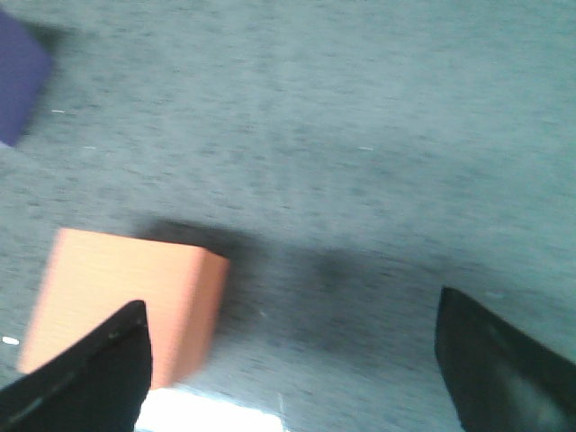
camera depth of pixel 82,216: 25.3 centimeters
camera depth of pixel 268,141: 26.0 centimeters
camera depth of pixel 386,69: 26.7 centimeters
camera depth of pixel 512,174: 25.0 centimeters
camera depth of pixel 406,107: 26.1 centimeters
